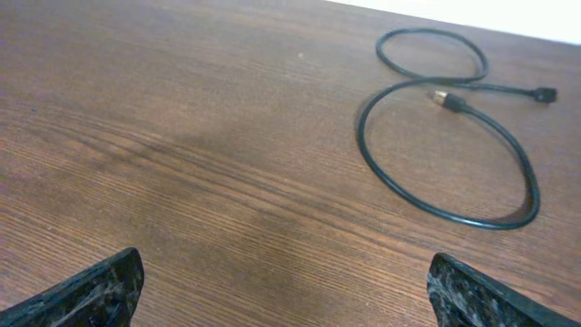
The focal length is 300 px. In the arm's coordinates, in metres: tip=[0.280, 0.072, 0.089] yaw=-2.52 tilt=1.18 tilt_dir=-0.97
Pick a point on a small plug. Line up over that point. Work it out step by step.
Small plug: at (450, 101)
Where the gripper would land: below the image
Error right in the image ≈ 0.176 m
Error up in the image ≈ 0.221 m
Image right, in the arm's axes = (cos(yaw), sin(yaw)) = (cos(-2.52), sin(-2.52)) = (-0.813, -0.582)
Image up, in the arm's axes = (-sin(yaw), cos(yaw)) = (0.582, -0.813)
Move = error right * image right + error up * image up = 0.176 * (-0.813, -0.582) + 0.221 * (0.582, -0.813) = (-0.014, -0.282) m
Goal = tip + move = (0.280, 0.072) + (-0.014, -0.282) = (0.266, -0.210) m
Distance to move = sqrt((-0.014)^2 + (-0.282)^2) = 0.282 m
Lined up before moving (within 0.02 m)? 0.282 >= 0.02, so no
